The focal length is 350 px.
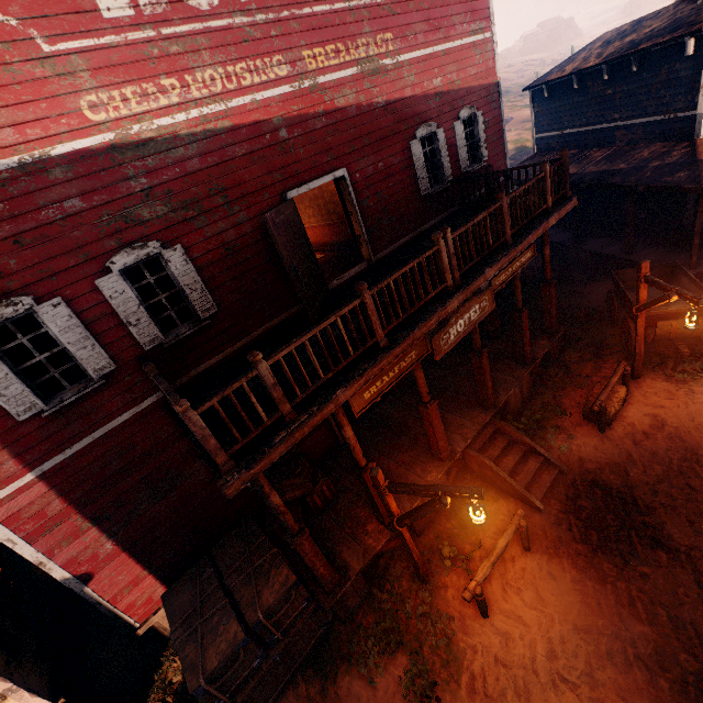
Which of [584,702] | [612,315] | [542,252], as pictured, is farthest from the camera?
[612,315]

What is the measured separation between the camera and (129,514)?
6730mm

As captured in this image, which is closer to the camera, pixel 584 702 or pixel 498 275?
pixel 584 702

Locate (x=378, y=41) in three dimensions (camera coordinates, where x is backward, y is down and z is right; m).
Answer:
(-8.12, -7.17, 0.62)

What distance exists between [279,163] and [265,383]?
5097mm

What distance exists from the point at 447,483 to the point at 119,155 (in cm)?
900

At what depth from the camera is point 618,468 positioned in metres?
7.71

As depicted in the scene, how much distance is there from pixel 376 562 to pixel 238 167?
28.0ft

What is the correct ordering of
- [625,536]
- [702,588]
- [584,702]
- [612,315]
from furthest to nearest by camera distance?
[612,315] > [625,536] > [702,588] > [584,702]

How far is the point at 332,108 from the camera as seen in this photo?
7719mm

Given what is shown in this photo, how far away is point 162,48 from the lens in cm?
567

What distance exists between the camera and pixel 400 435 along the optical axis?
9.32 metres

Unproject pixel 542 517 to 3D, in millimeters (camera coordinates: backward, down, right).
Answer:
(-7398, 3503, 4011)

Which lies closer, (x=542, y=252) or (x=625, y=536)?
(x=625, y=536)

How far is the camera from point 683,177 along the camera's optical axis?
397 inches

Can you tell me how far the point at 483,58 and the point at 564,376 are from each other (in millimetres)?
9755

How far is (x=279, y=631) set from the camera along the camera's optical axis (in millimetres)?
6266

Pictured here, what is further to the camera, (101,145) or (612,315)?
(612,315)

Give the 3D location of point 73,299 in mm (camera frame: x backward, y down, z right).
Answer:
(-5574, -827, -4416)

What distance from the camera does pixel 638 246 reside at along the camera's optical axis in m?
13.3

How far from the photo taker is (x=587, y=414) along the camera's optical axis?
884 cm

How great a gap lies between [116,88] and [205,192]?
5.93ft

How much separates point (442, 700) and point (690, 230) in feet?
51.6
